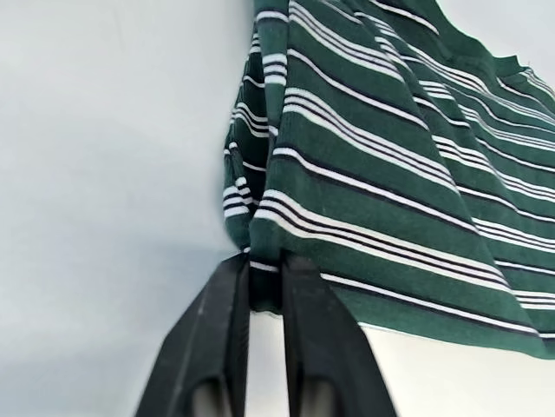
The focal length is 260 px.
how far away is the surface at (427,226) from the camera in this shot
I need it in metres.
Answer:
0.138 metres
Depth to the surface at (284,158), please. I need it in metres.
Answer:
0.104 metres
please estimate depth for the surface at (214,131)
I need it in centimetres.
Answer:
11.7 centimetres
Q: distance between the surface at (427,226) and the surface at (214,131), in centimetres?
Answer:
11.7 centimetres
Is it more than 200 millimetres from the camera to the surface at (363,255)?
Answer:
No
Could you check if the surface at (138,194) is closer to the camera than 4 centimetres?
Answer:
No
